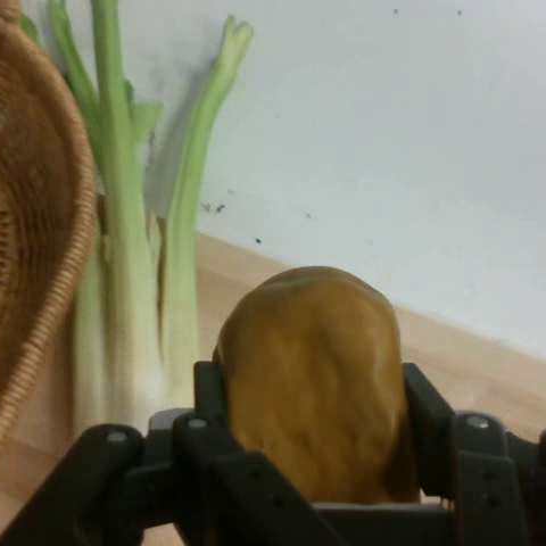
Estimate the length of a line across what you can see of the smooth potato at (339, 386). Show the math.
Real span ≈ 4.0 cm
Edge pixels: (227, 400), (403, 379)
Span in the image = √((403 - 227)² + (400 - 379)²) = 177 px
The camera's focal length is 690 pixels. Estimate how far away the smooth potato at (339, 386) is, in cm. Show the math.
Distance = focal length · real span / span in the image = 690 · 4.0 / 177 = 15.6 cm
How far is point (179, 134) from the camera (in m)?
0.41
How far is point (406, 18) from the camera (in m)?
0.46
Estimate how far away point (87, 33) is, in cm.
43.1
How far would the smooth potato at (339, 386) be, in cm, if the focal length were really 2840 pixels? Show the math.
Distance = focal length · real span / span in the image = 2840 · 4.0 / 177 = 64.2 cm
